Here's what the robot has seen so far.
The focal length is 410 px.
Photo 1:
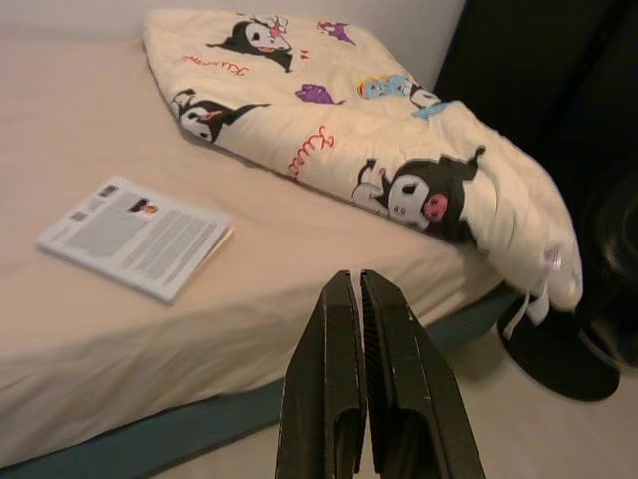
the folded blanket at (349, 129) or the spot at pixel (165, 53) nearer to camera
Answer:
That would be the folded blanket at (349, 129).
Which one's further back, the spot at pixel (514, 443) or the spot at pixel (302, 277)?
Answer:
The spot at pixel (514, 443) is more distant.
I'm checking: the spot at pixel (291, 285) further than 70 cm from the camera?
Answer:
No.
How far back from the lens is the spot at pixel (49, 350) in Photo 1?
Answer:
42.1 cm, roughly.
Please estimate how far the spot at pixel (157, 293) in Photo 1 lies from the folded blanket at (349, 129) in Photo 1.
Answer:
Looks like 42.8 cm.
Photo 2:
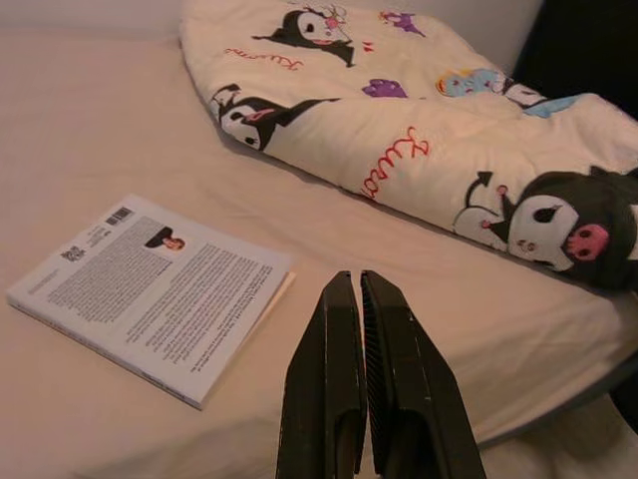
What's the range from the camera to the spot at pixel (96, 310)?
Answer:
The depth is 33.1 cm.
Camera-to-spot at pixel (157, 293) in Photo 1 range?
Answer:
I'd estimate 47.9 cm.
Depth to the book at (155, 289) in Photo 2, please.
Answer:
Approximately 34.9 cm.
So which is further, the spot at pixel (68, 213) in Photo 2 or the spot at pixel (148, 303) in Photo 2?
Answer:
The spot at pixel (68, 213) in Photo 2 is the more distant one.
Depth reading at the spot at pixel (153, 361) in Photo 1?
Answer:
Maybe 47.5 cm.
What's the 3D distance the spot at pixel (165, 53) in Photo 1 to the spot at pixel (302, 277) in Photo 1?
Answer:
About 67.6 cm, straight-line.
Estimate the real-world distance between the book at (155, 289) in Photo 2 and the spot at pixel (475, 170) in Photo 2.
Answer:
About 37.0 cm apart.
